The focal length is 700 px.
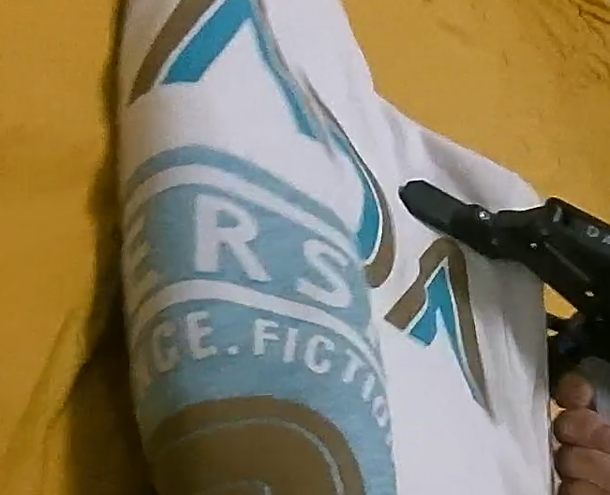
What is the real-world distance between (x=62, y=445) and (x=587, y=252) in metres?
0.27

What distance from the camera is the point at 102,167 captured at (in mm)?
204

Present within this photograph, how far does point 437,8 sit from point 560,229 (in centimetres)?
45.4

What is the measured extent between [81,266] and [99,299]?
0.01 m

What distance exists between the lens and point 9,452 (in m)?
0.15

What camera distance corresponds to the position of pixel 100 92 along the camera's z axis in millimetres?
216

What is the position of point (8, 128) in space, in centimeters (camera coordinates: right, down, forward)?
(-8.4, -3.6, 18.6)

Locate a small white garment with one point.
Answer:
(266, 275)

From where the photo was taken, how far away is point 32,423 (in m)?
0.16

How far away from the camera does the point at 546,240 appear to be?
0.33 meters

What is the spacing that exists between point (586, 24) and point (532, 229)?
1.50 meters

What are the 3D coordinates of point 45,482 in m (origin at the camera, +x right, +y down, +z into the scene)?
(-0.062, 0.054, 0.152)

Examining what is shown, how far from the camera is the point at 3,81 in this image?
189 millimetres

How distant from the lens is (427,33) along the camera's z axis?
0.63 meters

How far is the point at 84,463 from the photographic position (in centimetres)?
16.2
